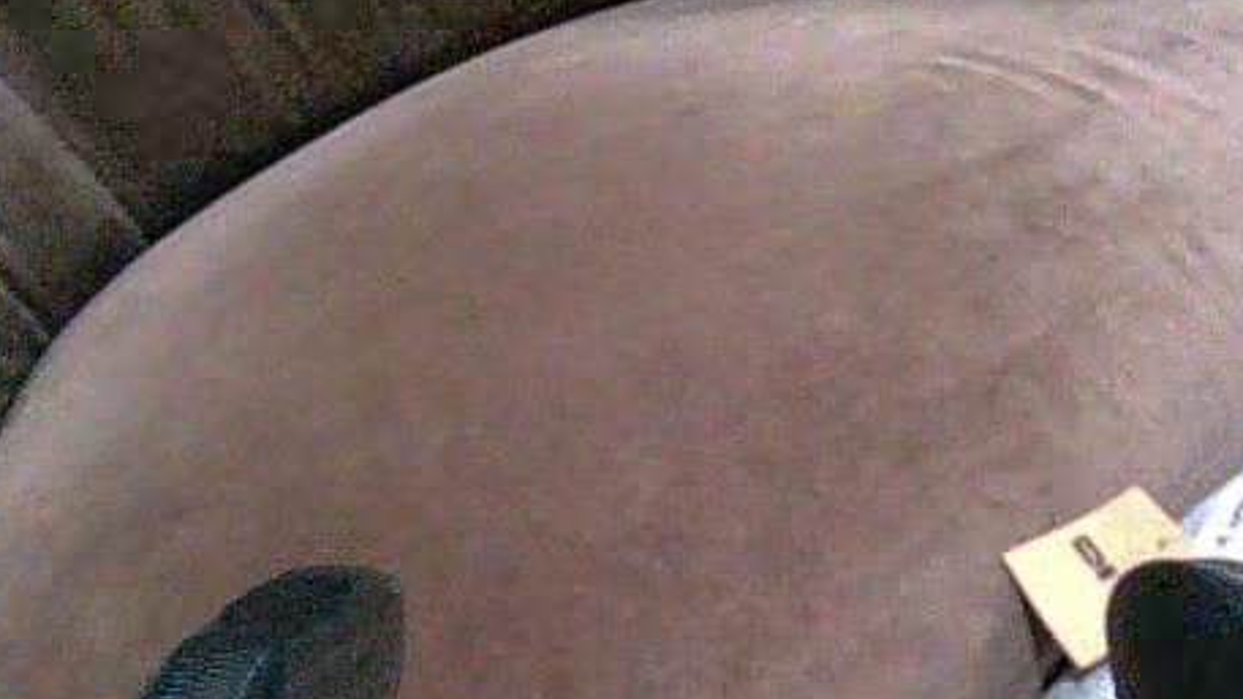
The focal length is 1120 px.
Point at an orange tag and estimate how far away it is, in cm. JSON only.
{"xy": [1070, 569], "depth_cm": 33.2}
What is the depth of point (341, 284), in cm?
48.3
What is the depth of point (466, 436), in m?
0.390
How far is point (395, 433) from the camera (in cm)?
40.1
